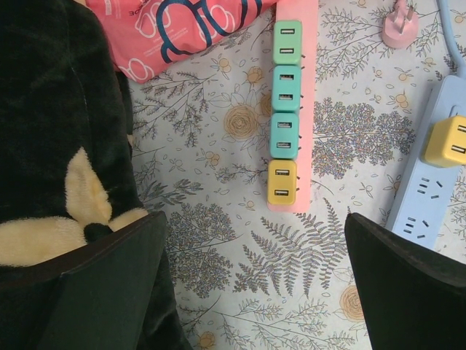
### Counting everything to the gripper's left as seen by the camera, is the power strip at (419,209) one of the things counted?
No

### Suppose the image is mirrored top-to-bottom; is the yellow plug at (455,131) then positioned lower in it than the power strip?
Yes

